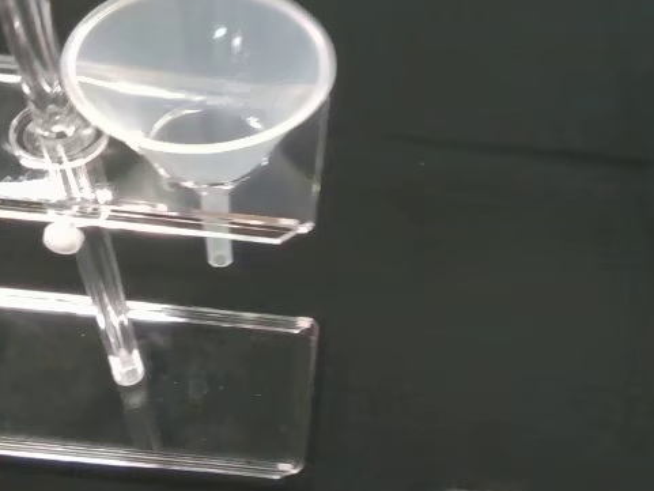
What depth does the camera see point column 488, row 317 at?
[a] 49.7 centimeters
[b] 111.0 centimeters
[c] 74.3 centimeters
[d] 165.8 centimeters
[a] 49.7 centimeters
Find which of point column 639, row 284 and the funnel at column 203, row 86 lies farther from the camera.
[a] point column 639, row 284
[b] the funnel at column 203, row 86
[a] point column 639, row 284
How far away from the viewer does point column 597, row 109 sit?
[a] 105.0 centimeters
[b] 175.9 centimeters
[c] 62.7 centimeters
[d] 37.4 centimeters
[c] 62.7 centimeters
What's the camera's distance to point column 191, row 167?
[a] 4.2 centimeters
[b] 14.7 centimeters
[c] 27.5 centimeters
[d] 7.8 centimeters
[c] 27.5 centimeters
